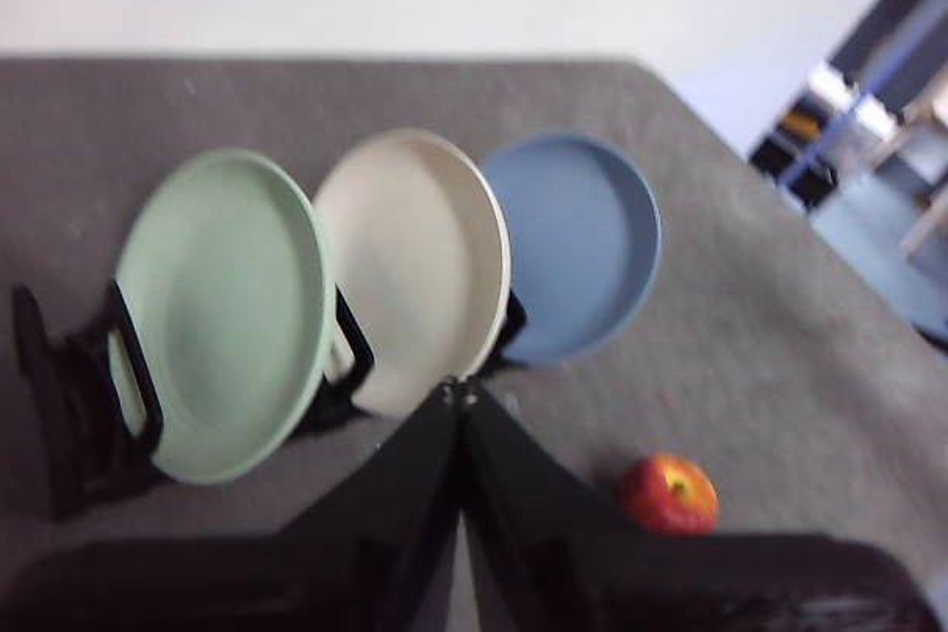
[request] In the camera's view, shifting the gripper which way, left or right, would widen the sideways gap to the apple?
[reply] left
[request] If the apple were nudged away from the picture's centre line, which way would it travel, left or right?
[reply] right
